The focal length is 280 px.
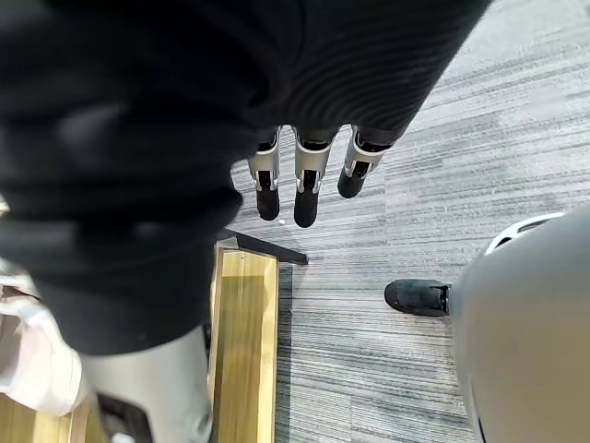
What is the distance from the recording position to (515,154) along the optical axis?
19.04 inches

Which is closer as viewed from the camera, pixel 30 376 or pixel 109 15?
pixel 109 15

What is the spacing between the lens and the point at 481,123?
0.518 m

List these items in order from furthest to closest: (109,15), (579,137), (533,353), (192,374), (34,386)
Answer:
(579,137) → (34,386) → (533,353) → (192,374) → (109,15)

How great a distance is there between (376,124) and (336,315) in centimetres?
55.9

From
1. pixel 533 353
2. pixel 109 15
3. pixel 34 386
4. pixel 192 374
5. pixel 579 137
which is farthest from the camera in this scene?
pixel 579 137

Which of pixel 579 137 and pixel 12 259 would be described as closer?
pixel 12 259

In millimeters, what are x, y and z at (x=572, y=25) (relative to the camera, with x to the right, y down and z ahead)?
(512, -371, 470)

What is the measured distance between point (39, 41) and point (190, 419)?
0.242 ft

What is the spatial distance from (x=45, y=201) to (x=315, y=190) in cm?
12.8

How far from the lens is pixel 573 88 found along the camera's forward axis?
1.502ft

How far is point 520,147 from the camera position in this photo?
48.3 centimetres

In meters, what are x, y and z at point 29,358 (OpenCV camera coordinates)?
(-0.252, 0.123, 0.267)

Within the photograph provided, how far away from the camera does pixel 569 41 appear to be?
47.1 cm

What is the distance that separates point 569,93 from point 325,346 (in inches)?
25.13

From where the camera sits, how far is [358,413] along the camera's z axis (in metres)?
0.538

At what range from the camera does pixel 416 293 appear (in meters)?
0.499

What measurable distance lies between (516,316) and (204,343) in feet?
0.519

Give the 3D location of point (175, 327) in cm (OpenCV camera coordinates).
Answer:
(-2.3, 2.0, 5.8)

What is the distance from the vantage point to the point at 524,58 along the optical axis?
0.502 meters

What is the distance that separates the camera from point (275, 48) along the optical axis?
0.046 m

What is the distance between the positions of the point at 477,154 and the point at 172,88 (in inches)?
24.10

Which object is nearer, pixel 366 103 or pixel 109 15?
pixel 109 15
